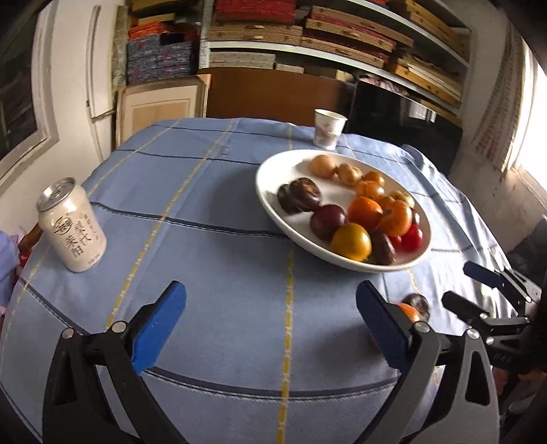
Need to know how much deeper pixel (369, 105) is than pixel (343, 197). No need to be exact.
0.69 metres
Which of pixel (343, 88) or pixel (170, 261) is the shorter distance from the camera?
pixel (170, 261)
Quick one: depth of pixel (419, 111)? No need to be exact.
0.97 metres
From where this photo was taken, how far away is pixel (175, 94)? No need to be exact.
0.99 metres
